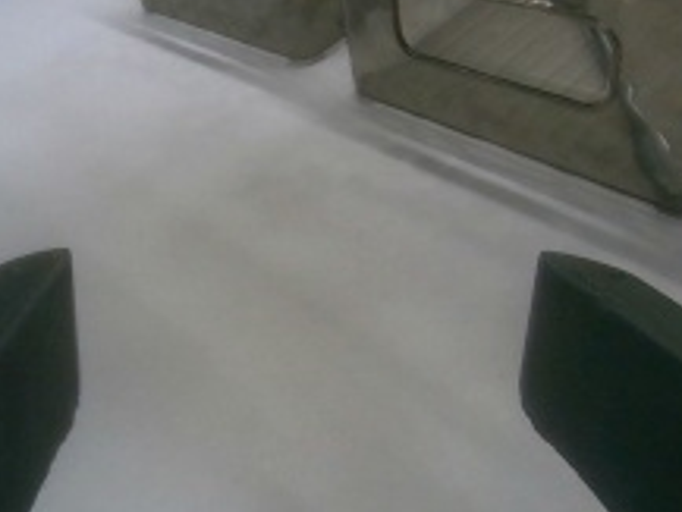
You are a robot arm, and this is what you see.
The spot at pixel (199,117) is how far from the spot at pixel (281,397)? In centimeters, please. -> 16.2 cm
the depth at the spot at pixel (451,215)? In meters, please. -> 0.251 m
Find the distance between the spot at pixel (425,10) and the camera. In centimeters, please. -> 27.5 cm
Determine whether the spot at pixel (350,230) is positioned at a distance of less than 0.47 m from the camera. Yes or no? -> yes
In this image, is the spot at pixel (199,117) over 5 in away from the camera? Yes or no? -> yes
